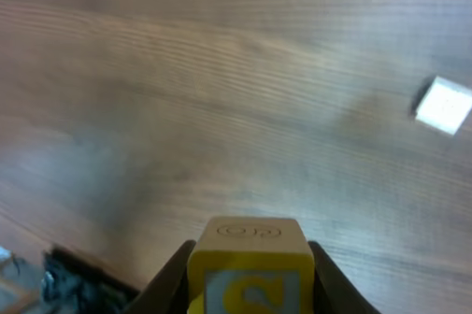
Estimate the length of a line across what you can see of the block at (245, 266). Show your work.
Real size ≈ 3.1 cm
Edges: (188, 266), (313, 266)
Apparent size = 313 − 188 = 125 px
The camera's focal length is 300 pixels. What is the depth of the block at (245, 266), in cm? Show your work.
Distance = focal length × real size ÷ apparent size = 300 × 3.1 ÷ 125 = 7.4 cm
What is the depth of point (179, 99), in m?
0.339
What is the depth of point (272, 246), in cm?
7.9
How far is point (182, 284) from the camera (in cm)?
7.0
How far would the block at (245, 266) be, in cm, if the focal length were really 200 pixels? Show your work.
Distance = focal length × real size ÷ apparent size = 200 × 3.1 ÷ 125 = 5.0 cm
